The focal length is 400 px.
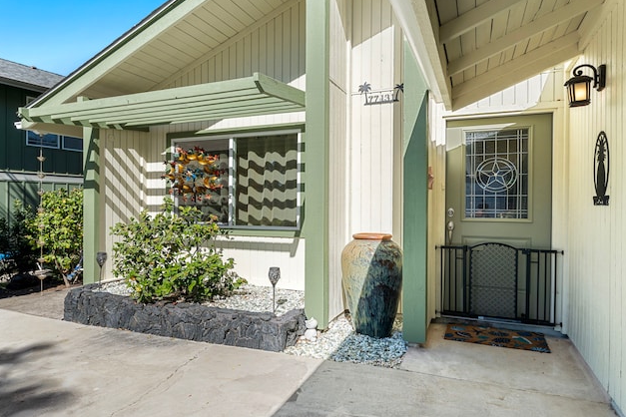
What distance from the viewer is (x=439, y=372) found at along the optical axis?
3.15 meters

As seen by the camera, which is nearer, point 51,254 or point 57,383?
point 57,383

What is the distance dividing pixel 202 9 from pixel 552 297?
5154 mm

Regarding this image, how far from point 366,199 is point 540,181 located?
1.83m

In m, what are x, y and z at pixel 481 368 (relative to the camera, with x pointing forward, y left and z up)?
(3.21, -1.35, -1.28)

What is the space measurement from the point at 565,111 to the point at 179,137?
504 centimetres

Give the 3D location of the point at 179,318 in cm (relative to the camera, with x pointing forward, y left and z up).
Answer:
(395, 132, -109)

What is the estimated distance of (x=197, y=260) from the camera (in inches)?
174

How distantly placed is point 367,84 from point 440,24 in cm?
221

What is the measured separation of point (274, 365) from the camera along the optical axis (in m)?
3.28

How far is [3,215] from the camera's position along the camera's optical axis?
754 centimetres

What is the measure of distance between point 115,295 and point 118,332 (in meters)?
0.48

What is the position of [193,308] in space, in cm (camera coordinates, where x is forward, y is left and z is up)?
(394, 118, -99)

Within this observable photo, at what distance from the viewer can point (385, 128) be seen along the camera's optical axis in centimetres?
462

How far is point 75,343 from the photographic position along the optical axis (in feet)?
12.5

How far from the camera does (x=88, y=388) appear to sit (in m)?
2.90

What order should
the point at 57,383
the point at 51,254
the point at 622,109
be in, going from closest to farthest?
the point at 622,109 → the point at 57,383 → the point at 51,254

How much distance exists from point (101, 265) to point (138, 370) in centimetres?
236

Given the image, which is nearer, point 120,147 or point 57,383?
point 57,383

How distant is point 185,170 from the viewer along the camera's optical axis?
5642mm

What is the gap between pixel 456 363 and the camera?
3.31 metres

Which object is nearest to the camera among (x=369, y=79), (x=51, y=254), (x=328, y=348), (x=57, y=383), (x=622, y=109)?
(x=622, y=109)

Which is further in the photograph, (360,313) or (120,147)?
(120,147)
